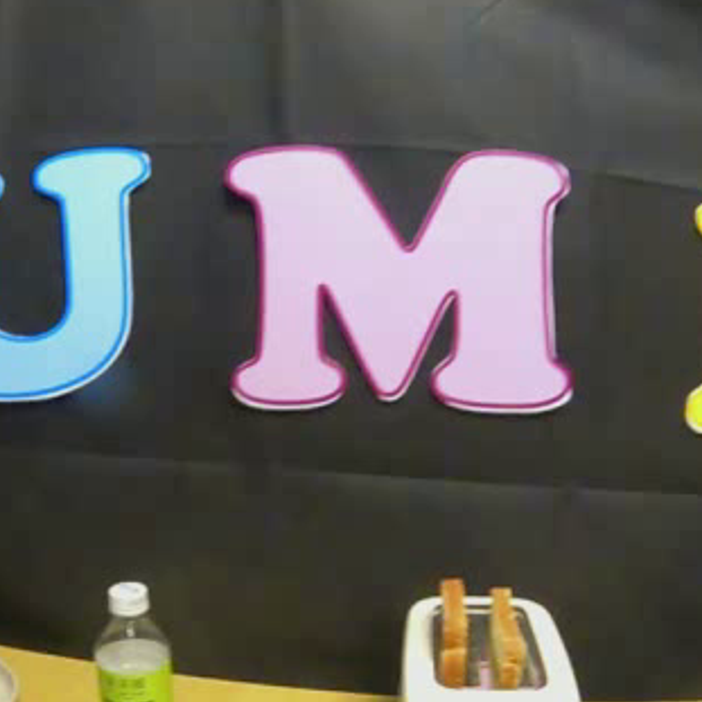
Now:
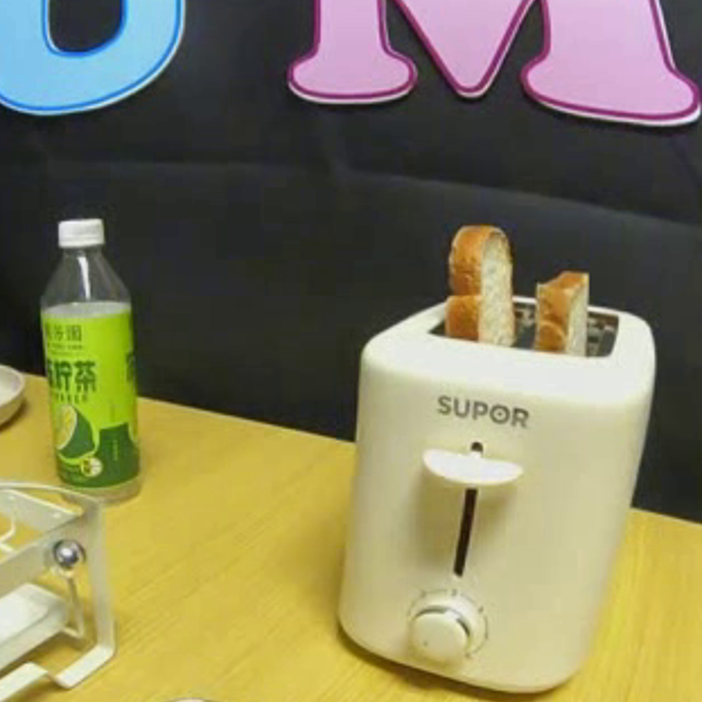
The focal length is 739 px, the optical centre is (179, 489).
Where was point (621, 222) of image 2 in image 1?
[502, 494]
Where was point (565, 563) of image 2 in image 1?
out of view
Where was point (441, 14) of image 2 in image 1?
[370, 319]
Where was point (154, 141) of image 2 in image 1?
[92, 430]
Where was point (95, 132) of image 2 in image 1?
[33, 418]
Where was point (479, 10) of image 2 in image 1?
[403, 314]
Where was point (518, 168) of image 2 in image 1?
[421, 457]
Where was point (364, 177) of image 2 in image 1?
[294, 473]
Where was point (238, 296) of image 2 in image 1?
[180, 569]
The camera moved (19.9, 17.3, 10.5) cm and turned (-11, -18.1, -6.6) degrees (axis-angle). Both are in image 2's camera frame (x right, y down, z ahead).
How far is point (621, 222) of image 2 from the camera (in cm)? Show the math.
Match in image 1: (502, 494)
Lens distortion: too large to triangulate
Depth by eye ≈ 47.3 cm
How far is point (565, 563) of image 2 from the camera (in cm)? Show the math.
Match in image 1: out of view, so can't triangulate
Depth by eye ≈ 26.4 cm
